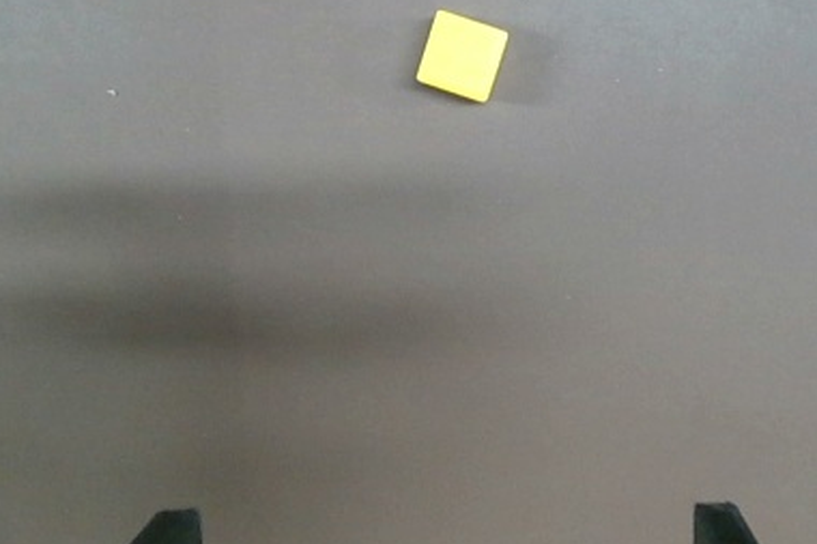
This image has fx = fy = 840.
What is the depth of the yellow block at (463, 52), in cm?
57.1
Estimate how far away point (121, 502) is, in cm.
67.9
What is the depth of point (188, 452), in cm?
67.0
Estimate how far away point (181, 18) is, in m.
0.605
